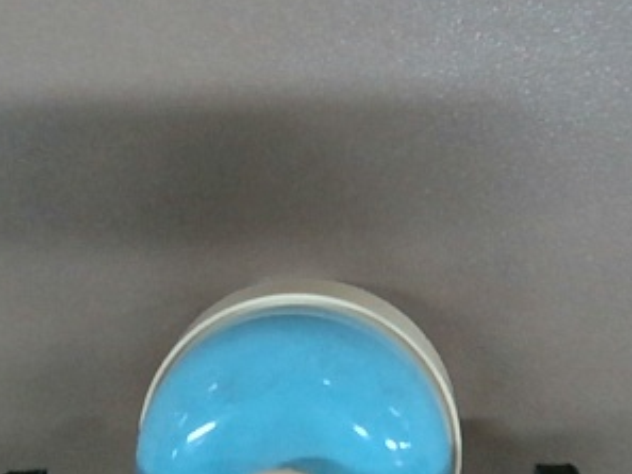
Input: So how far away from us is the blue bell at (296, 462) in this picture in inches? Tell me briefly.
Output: The depth of the blue bell at (296, 462) is 5.4 inches.
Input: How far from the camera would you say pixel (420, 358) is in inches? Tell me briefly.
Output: In this image, the depth of pixel (420, 358) is roughly 6.2 inches.
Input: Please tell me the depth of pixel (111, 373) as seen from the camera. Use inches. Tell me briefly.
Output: The estimated depth of pixel (111, 373) from the camera is 6.9 inches.
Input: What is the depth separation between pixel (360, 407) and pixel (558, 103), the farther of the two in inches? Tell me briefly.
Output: From the viewpoint, pixel (558, 103) is farther than pixel (360, 407) by approximately 0.8 inches.
